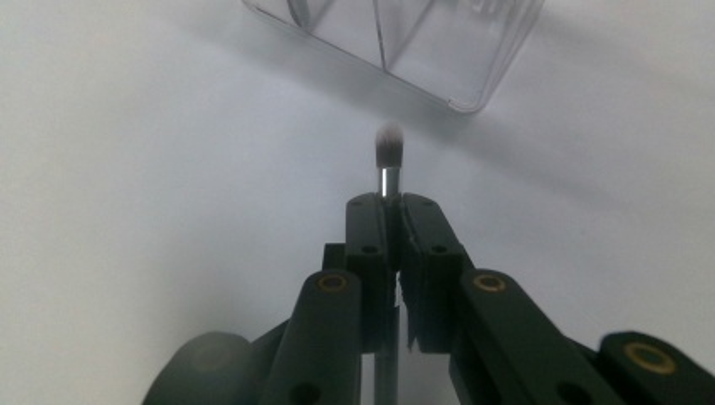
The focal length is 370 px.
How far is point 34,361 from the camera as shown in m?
0.157

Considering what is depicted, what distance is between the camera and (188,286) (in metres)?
0.154

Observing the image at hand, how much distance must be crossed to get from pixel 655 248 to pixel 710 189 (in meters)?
0.029

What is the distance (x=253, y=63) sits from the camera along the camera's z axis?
16.7cm

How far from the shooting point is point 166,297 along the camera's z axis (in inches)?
6.07

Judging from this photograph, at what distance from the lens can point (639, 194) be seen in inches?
5.29

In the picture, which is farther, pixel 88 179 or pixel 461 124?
pixel 88 179

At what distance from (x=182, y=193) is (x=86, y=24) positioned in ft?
0.355

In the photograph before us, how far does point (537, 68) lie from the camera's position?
0.148m

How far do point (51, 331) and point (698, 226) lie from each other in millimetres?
261

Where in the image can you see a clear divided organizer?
[422,43]

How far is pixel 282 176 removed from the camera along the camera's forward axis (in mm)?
156

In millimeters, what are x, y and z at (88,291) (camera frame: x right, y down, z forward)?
(-118, 39, 160)

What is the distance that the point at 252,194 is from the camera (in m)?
0.156

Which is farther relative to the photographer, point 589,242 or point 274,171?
point 274,171

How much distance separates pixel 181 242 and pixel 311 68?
95 mm

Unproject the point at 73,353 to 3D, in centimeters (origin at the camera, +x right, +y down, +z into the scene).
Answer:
(-12.1, 6.5, 15.6)
